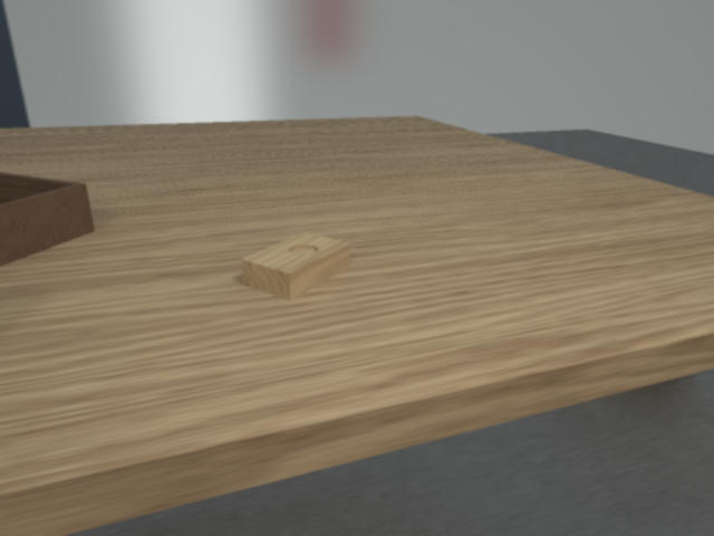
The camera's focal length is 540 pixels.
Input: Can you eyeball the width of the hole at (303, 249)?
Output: 0.02 meters
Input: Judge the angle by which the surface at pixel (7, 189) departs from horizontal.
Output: 90 degrees
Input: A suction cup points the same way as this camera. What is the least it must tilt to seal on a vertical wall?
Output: 23 degrees
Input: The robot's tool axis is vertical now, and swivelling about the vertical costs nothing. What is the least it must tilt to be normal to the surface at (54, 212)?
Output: 90 degrees
